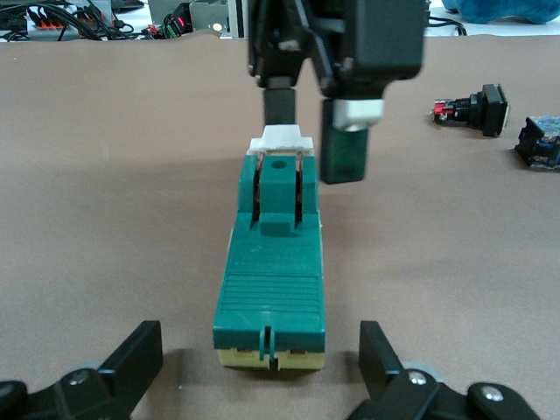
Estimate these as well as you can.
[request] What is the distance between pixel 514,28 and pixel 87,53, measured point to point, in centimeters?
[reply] 84.2 cm
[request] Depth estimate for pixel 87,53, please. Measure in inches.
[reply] 22.1 in
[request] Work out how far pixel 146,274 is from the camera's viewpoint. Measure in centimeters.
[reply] 18.8 cm
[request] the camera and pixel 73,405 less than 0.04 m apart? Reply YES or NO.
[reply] NO
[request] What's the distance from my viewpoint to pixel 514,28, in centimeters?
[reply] 71.4 cm
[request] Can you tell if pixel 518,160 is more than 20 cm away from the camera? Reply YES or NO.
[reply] YES
